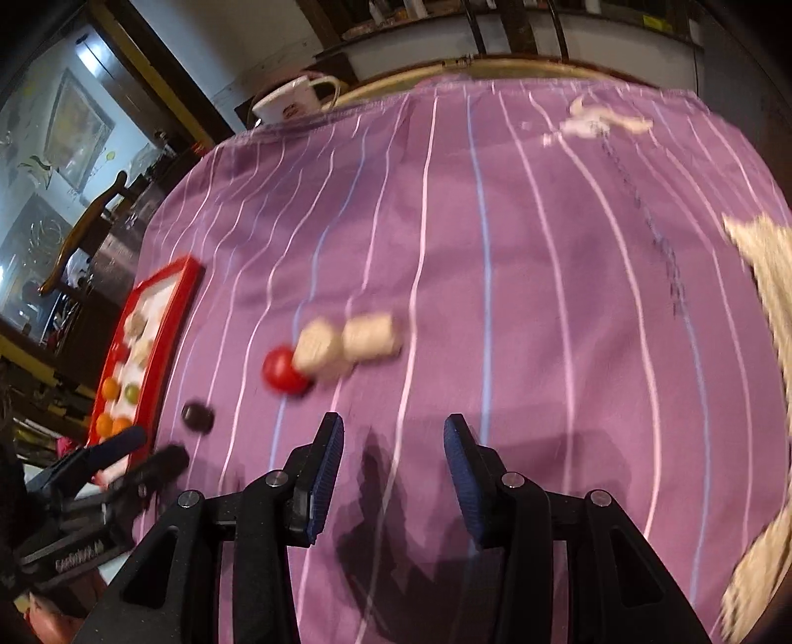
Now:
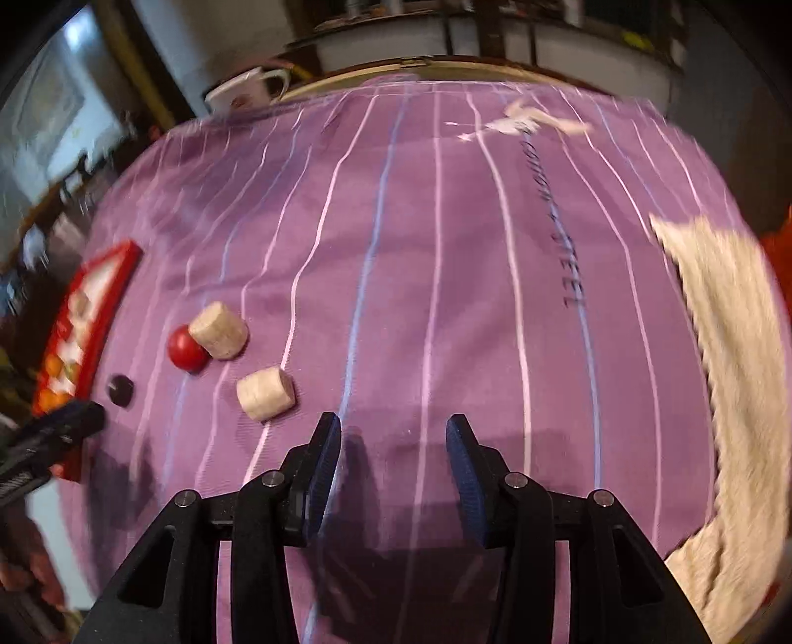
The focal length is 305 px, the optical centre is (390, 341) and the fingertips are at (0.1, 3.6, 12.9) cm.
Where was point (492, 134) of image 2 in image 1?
[571, 136]
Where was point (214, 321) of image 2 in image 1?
[318, 339]
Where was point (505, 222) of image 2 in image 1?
[614, 229]
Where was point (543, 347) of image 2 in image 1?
[662, 354]
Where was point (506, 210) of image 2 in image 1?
[612, 217]
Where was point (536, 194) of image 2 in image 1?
[631, 199]
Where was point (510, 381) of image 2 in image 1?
[641, 388]
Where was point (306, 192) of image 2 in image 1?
[398, 199]
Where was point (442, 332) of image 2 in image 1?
[579, 341]
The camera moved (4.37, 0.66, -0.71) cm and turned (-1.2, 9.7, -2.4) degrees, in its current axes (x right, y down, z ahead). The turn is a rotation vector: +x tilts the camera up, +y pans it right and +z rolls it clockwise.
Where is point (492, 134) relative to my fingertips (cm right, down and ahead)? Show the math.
Same point in image 1: (571, 136)
Lens distortion: too large to triangulate
Estimated depth ≈ 22.1 cm
Right of the camera ≈ 9.4 cm
Down from the camera ≈ -19.0 cm
Offset = (right, down, depth) − fingertips = (9.4, -19.0, 22.1) − (0.1, 3.6, 12.9) = (9.3, -22.6, 9.2) cm
If I closed now, would that point be between the fingertips? no
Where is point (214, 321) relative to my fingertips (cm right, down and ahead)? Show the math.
Same point in image 1: (318, 339)
Lens distortion: too large to triangulate
Estimated depth ≈ 16.0 cm
Right of the camera ≈ -10.5 cm
Down from the camera ≈ -1.2 cm
Offset = (right, down, depth) − fingertips = (-10.5, -1.2, 16.0) − (0.1, 3.6, 12.9) = (-10.6, -4.8, 3.1) cm
If I closed now, would that point be between the fingertips? no
